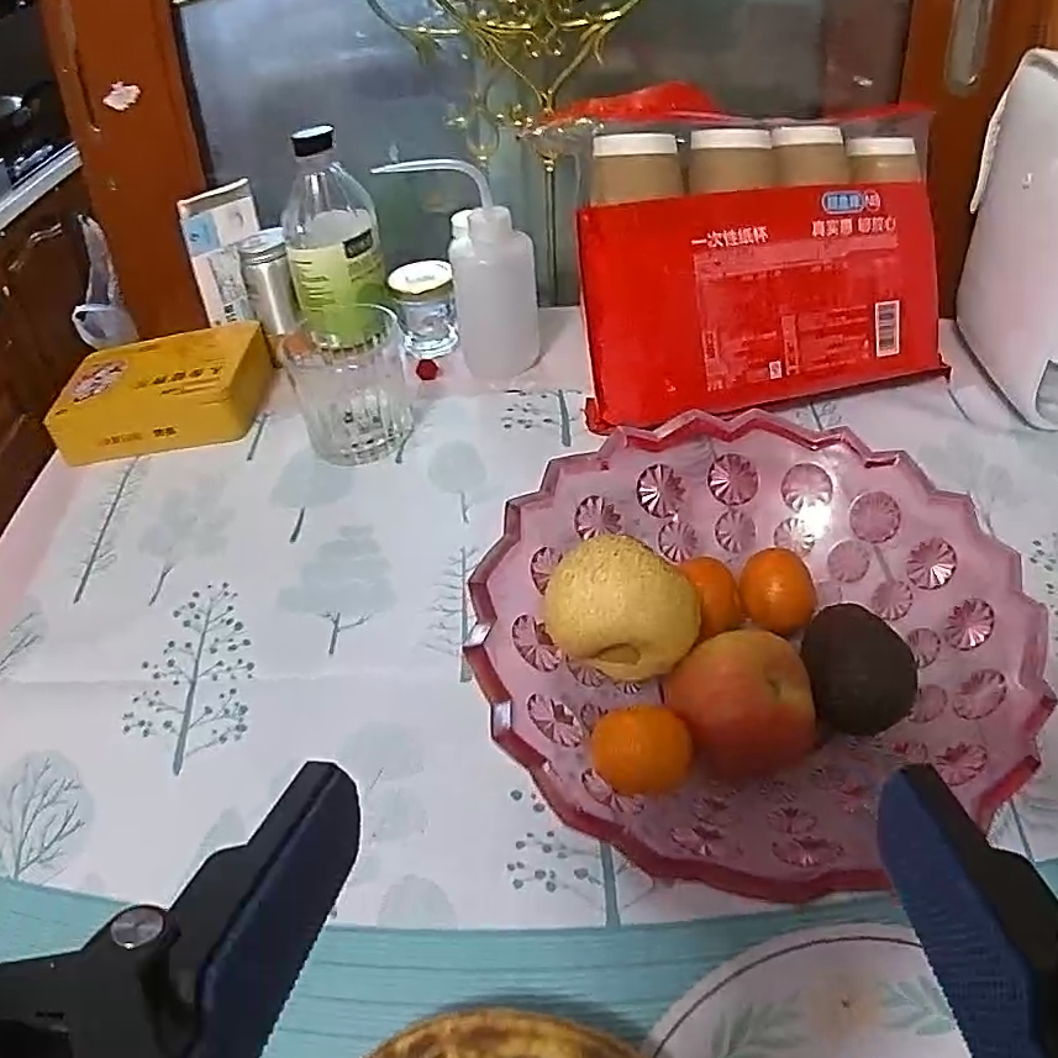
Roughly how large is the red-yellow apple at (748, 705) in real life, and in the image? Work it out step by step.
True size: about 6.6 cm
Edge pixels: (708, 640), (786, 766)
Size in the image = sqrt((786 - 708)^2 + (766 - 640)^2) = 148 px
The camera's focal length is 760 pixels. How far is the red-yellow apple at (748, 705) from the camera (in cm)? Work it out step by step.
Depth = focal length * true size / size in the image = 760 * 6.6 / 148 = 33.9 cm
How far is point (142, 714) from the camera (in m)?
0.372
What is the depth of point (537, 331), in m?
0.578
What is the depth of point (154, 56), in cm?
43.5
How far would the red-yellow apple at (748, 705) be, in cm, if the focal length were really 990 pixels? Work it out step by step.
Depth = focal length * true size / size in the image = 990 * 6.6 / 148 = 44.1 cm
